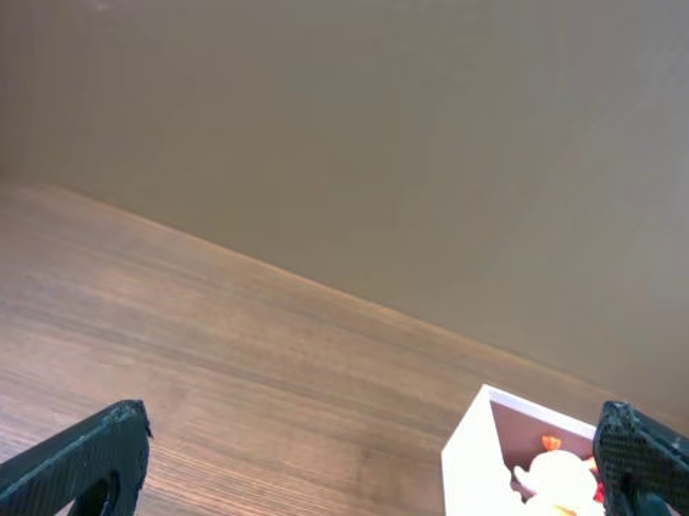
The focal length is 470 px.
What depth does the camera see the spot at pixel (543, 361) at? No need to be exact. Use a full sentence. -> From where the picture was taken, the spot at pixel (543, 361) is about 70 centimetres away.
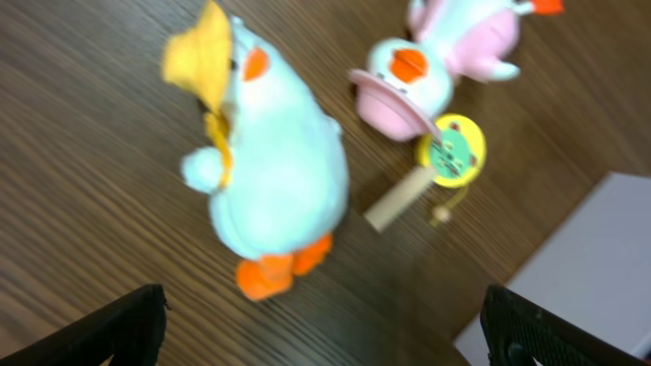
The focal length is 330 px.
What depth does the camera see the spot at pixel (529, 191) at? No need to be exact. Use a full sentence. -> From where the picture was taken, the spot at pixel (529, 191) is about 26 centimetres away.
